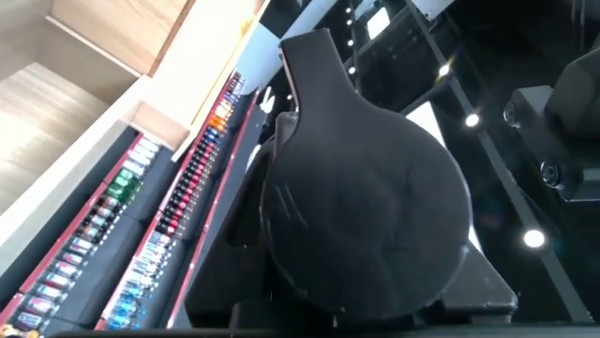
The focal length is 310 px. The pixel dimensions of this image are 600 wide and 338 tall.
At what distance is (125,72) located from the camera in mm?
798

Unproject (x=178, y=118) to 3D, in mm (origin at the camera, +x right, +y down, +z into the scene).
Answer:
(-358, -151, 923)

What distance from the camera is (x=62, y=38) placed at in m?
0.737

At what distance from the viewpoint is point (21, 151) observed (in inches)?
24.94

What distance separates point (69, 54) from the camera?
0.764m

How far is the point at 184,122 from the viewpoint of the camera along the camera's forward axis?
3.046 feet

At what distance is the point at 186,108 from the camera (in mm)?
974

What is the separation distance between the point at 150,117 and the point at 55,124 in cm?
24.3

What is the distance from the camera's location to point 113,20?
723 mm

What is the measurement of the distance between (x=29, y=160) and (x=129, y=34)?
0.362m

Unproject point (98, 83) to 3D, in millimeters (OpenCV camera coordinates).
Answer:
(-532, -230, 817)

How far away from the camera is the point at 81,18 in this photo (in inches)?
28.43

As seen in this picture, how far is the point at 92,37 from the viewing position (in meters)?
0.752

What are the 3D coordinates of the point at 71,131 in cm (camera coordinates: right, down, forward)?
(-55.2, -9.0, 74.5)
